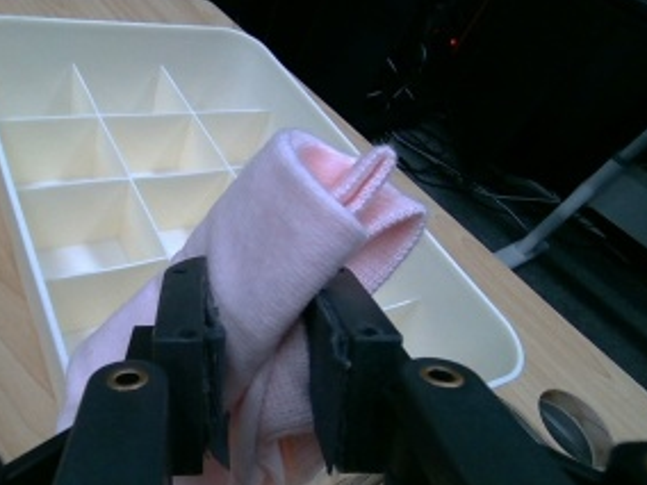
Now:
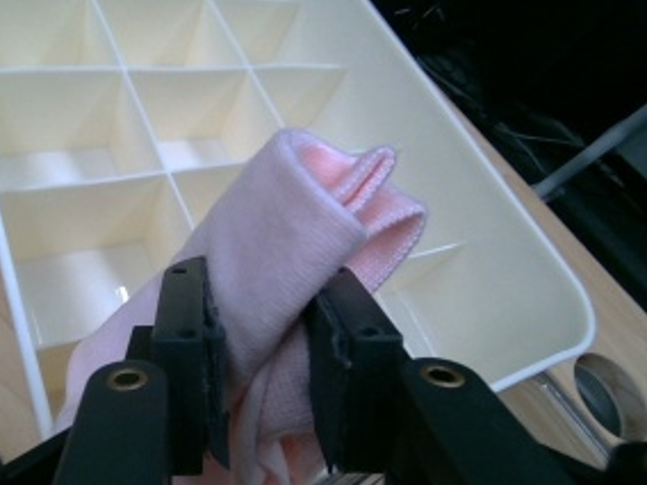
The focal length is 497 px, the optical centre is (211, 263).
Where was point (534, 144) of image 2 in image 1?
[512, 203]
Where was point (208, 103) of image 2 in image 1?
[200, 198]
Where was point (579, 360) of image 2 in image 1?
[544, 397]
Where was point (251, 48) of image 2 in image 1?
[233, 150]
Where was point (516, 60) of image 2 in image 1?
[484, 129]
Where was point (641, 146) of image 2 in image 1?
[611, 200]
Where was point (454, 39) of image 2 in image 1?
[426, 115]
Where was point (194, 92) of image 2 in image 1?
[188, 191]
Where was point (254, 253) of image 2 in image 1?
moved
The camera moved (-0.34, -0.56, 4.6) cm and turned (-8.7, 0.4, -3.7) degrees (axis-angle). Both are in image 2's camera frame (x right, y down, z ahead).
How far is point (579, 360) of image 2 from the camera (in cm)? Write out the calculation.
In image 1: (544, 397)
Lens distortion: small
With the camera's turn undone = (544, 397) rotated by (8.7, -0.4, 3.7) degrees = (522, 338)
Parallax in x = 522 − 579 = -57 px
Pixels from centre = 522 − 211 = 311 px
Depth = (focal length × move right − pixels from centre × move ahead) ÷ parallax = (497 × (-0.34) − 311 × 4.6) ÷ (-57) = (-168.98 − 1430.6) ÷ (-57) = -1599.58 ÷ (-57) = 28.1 cm
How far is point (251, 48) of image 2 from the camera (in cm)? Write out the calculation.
In image 1: (233, 150)
Lens distortion: small
With the camera's turn undone = (233, 150) rotated by (8.7, -0.4, 3.7) degrees = (241, 69)
Parallax in y = 69 − 48 = 21 px
Pixels from centre = 69 − 263 = -194 px
Depth = (focal length × move down − pixels from centre × move ahead) ÷ parallax = (497 × (-0.56) − (-194) × 4.6) ÷ 21 = (-278.32 − (-892.4)) ÷ 21 = 614.08 ÷ 21 = 29.2 cm
